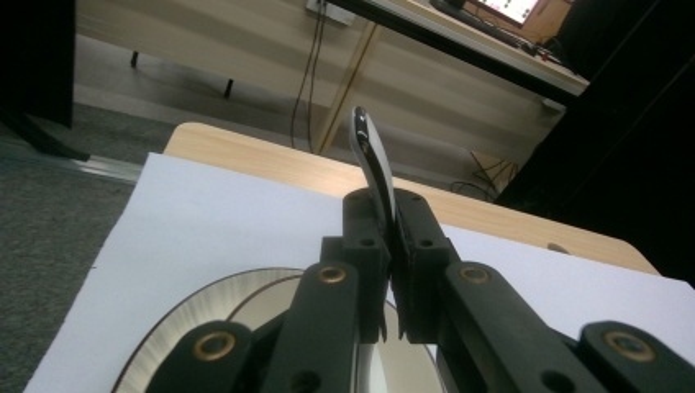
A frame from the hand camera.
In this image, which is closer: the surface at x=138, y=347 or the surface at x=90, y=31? The surface at x=138, y=347.
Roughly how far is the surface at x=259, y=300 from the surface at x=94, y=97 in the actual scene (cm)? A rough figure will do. About 153 centimetres.
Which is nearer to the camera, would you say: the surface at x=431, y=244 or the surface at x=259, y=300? The surface at x=431, y=244.
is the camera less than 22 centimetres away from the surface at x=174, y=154 No.
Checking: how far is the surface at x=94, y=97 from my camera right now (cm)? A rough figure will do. About 133 centimetres.
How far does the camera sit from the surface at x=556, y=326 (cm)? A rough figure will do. About 36 centimetres.
